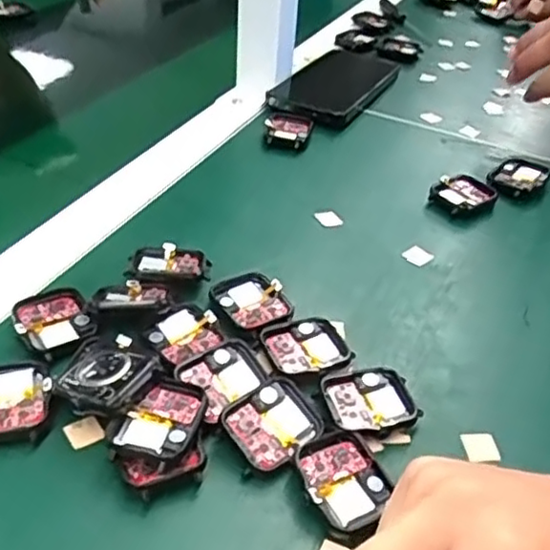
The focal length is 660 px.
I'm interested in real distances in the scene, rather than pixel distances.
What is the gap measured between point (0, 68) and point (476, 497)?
130.2cm

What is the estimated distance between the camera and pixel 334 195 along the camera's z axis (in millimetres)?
480

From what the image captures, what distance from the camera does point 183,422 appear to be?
0.294 m

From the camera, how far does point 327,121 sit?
570mm

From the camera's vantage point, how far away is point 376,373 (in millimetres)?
333

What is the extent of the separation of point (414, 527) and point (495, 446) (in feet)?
0.401

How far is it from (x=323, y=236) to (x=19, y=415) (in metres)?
0.228

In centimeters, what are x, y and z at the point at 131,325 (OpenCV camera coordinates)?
(-7.5, 2.6, 34.6)

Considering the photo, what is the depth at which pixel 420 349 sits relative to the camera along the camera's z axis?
0.367m

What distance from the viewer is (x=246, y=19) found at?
0.580 meters

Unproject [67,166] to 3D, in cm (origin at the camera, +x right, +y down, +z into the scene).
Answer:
(-39.1, -20.4, 124.9)

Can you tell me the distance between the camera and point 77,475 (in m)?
0.284

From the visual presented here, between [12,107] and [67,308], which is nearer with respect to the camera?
[67,308]

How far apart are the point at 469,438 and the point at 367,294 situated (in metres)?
0.116

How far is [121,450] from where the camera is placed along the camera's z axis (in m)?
0.278

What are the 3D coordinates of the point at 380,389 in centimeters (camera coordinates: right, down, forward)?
(5.3, 5.7, 33.0)

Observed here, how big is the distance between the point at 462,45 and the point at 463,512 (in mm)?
703

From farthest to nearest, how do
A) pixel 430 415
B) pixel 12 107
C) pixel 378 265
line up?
1. pixel 12 107
2. pixel 378 265
3. pixel 430 415

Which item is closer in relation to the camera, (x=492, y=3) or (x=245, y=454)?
(x=245, y=454)

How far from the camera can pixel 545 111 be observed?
612 mm

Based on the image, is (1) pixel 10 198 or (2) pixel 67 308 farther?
(1) pixel 10 198

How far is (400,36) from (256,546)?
644 mm

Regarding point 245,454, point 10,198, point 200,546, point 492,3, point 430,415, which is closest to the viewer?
point 200,546
